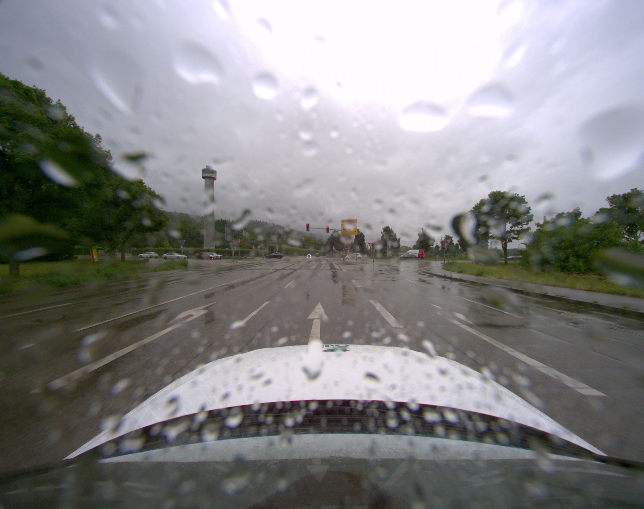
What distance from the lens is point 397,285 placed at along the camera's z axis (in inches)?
460

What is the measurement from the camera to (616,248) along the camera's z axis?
2002 cm

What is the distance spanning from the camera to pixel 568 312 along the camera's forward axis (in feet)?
21.7

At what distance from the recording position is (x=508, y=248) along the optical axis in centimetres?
3132

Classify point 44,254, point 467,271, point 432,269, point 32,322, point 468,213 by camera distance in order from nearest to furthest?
point 32,322 → point 467,271 → point 432,269 → point 468,213 → point 44,254

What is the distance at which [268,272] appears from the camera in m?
18.6

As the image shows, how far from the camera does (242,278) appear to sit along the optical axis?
13.9 meters

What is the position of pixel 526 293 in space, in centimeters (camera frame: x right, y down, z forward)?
(814, 163, 982)

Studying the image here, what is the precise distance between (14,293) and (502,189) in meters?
40.0

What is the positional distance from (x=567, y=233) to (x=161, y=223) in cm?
4353

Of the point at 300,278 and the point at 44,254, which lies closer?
the point at 300,278

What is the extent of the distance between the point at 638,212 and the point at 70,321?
49.7 meters

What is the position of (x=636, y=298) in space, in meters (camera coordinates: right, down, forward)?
(10.01, 1.45, 7.76)

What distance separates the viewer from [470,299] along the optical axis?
8.16m

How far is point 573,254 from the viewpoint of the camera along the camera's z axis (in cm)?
2160

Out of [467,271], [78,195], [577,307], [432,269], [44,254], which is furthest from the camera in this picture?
[44,254]

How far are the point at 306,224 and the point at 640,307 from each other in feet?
119

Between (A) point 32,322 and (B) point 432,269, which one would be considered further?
(B) point 432,269

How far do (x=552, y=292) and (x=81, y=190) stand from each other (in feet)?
77.0

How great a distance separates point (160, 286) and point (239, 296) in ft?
19.4

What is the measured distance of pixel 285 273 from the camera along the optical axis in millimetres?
17934

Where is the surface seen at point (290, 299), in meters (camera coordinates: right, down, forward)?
(-1.19, 1.51, 7.87)

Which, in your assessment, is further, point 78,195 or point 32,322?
point 78,195
